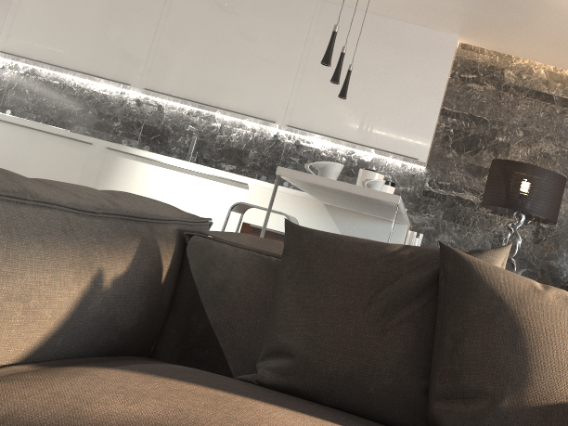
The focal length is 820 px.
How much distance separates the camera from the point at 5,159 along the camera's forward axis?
6301 mm

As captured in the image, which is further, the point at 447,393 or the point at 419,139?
the point at 419,139

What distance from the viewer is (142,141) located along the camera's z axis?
6860 mm

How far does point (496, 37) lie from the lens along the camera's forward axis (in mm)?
5909

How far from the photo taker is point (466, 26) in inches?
231

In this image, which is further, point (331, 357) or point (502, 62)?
point (502, 62)

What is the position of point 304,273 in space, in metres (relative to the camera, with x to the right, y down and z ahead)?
(0.04, 0.12, 1.62)

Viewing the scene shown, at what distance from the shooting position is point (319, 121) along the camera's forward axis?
248 inches

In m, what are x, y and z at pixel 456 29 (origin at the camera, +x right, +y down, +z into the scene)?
(1.28, -1.39, 6.01)

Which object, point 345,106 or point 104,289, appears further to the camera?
point 345,106

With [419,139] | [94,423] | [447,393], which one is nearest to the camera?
[94,423]

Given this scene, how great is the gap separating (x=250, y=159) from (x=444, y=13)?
6.50 ft

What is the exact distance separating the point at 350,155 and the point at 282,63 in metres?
0.90

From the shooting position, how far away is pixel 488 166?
6.40 metres

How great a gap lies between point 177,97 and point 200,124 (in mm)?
370

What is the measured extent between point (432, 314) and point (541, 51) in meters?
4.88

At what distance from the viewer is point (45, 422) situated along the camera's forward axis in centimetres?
111

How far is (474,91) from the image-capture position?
21.2 feet

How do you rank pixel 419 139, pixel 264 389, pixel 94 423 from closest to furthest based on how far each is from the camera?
pixel 94 423
pixel 264 389
pixel 419 139

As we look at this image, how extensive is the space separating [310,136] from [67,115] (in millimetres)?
1960

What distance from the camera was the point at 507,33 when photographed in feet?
18.8

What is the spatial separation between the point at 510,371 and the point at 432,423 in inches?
6.3

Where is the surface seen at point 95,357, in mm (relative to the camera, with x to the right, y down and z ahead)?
(-325, 253, 1564)
